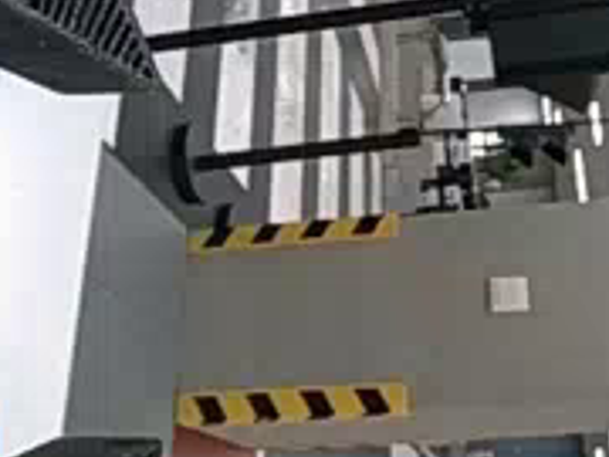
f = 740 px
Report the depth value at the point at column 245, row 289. 263.0 centimetres
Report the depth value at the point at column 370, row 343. 241.8 centimetres
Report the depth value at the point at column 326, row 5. 567.3 centimetres
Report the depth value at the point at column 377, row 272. 251.1 centimetres
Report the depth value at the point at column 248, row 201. 347.3 centimetres
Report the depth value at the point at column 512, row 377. 224.0 centimetres
